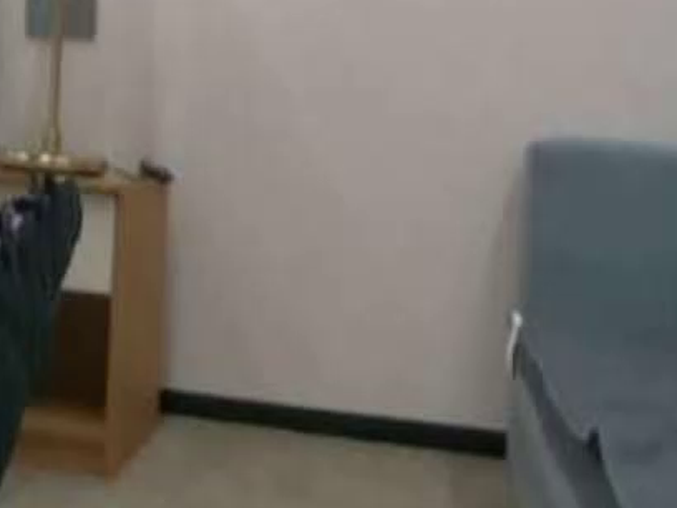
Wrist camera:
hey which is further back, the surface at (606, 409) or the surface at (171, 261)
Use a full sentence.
Between the surface at (606, 409) and the surface at (171, 261), the greater distance from the camera belongs to the surface at (171, 261).
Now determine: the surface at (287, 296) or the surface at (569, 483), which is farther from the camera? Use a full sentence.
From the camera's viewpoint, the farther of the surface at (287, 296) and the surface at (569, 483) is the surface at (287, 296).
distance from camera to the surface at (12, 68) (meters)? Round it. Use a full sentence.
In camera coordinates, the surface at (12, 68) has a depth of 2.0 metres.
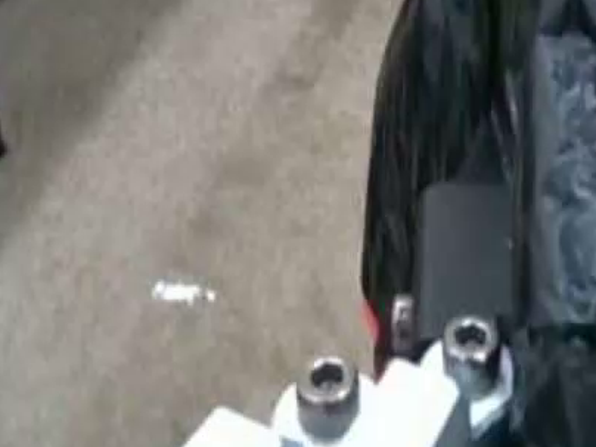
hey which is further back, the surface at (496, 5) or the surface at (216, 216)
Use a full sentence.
Between the surface at (496, 5) and the surface at (216, 216), the greater distance from the camera belongs to the surface at (216, 216).
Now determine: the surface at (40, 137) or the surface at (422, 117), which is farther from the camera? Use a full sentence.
From the camera's viewpoint, the farther of the surface at (40, 137) and the surface at (422, 117) is the surface at (40, 137).
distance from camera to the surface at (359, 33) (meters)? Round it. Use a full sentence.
In camera coordinates, the surface at (359, 33) has a depth of 0.9 metres.
